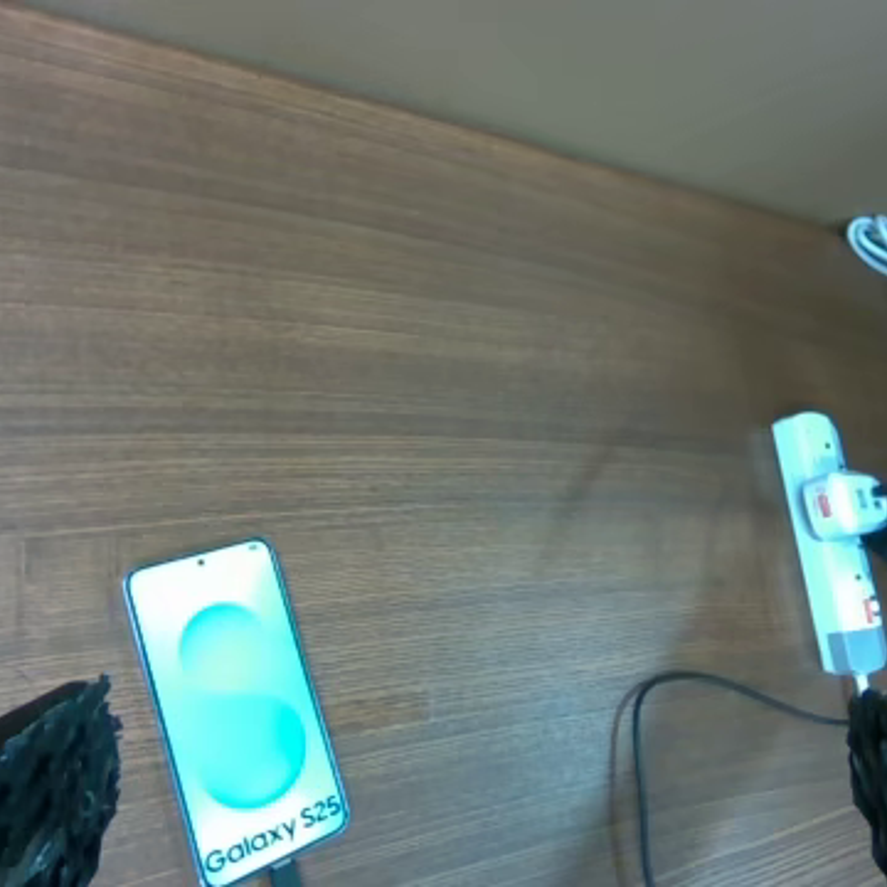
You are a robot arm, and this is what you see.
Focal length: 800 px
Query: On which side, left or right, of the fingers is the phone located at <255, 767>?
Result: Left, as far as I can tell.
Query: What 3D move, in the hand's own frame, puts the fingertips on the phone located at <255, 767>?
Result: Shift 11.1cm left, 22.0cm down and 19.0cm forward.
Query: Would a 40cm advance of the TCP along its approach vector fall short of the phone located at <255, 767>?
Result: no
